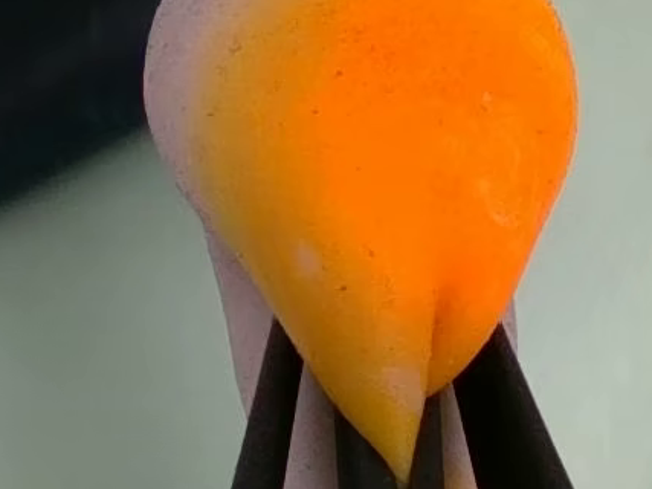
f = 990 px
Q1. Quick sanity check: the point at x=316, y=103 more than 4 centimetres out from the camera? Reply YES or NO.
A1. YES

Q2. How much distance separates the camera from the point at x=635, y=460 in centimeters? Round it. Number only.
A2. 28

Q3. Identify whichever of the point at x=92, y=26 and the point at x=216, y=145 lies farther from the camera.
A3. point at x=92, y=26

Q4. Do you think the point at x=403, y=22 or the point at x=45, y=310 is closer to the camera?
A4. point at x=403, y=22

